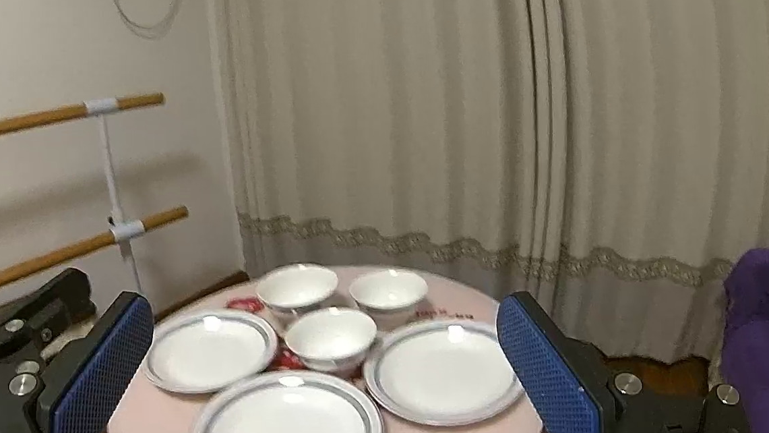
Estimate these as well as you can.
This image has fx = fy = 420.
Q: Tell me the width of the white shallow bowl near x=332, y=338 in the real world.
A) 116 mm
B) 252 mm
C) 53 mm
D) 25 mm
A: A
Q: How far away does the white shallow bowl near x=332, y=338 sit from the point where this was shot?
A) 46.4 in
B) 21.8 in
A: B
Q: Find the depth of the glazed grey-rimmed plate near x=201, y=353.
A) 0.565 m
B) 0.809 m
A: A
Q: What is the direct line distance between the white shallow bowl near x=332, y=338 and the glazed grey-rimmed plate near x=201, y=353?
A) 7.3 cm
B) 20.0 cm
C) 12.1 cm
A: B
